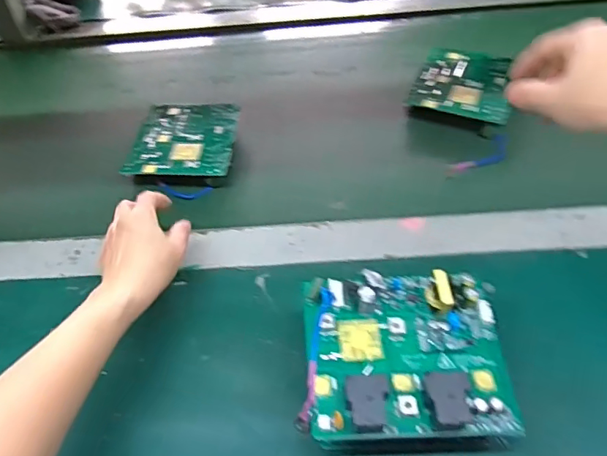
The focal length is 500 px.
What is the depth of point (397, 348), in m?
0.316
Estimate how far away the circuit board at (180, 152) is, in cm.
57.6
